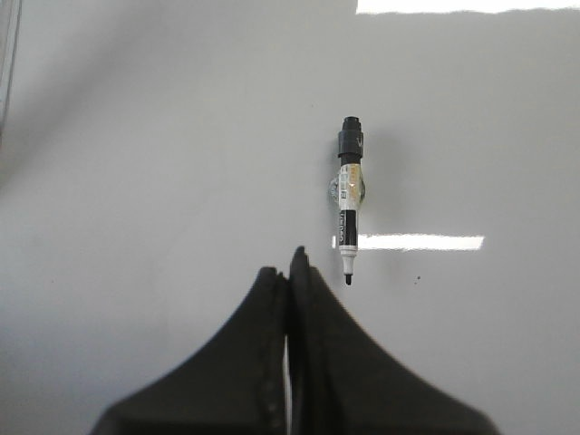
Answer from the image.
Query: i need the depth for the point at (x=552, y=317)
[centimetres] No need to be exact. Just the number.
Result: 35
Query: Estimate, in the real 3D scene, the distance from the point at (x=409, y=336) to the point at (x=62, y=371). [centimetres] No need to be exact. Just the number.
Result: 28
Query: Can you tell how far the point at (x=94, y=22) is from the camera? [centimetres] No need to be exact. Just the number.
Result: 41
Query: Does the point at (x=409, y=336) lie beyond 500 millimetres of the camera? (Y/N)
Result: N
